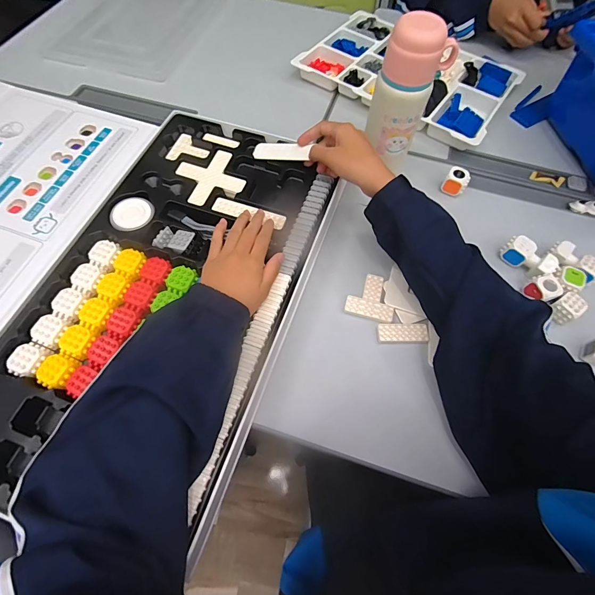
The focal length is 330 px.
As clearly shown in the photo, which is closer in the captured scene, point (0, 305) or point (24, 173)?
point (0, 305)

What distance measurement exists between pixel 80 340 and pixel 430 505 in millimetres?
428

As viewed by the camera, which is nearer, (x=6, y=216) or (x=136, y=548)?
(x=136, y=548)

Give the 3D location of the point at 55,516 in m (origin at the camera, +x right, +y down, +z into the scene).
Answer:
(-0.187, 0.169, 0.255)

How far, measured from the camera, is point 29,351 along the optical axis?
373 millimetres

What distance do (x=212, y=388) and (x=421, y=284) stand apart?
0.260m

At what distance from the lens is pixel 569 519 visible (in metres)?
0.229

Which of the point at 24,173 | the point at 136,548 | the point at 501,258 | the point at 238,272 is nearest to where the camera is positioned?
the point at 136,548

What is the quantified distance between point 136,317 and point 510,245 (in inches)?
19.98

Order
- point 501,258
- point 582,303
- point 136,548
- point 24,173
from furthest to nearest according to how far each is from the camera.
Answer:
point 24,173 > point 501,258 > point 582,303 > point 136,548

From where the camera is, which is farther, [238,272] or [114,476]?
[238,272]

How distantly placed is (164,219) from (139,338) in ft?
0.586

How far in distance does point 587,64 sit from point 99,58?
0.897 meters

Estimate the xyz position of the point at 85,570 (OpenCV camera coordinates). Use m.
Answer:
(-0.145, 0.187, 0.227)

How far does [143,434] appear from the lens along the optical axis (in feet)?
0.919

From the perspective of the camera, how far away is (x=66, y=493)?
260 millimetres

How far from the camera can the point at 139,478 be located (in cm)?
26.6

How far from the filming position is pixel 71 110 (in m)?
0.599

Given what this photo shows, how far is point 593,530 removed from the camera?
0.701ft

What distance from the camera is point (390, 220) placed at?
385mm

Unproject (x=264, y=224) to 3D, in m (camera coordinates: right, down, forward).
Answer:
(-0.044, -0.098, 0.442)

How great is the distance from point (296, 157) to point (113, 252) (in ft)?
0.934

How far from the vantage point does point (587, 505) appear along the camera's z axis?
0.224m
